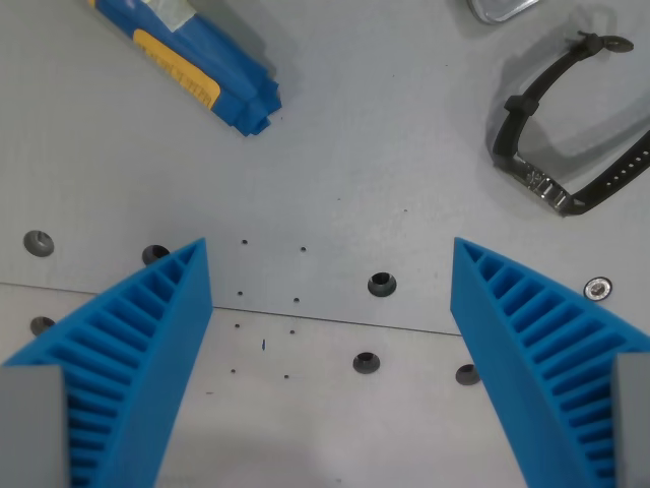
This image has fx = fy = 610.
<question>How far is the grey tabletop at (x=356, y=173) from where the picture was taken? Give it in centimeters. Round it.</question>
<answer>approx. 36 centimeters</answer>
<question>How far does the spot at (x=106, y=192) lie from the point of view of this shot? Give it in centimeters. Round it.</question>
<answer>approx. 36 centimeters</answer>
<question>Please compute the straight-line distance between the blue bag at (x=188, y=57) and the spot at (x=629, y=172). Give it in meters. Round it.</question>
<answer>approx. 0.24 meters</answer>
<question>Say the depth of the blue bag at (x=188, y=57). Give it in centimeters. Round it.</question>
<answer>approx. 30 centimeters</answer>
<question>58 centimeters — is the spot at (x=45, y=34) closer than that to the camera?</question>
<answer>yes</answer>
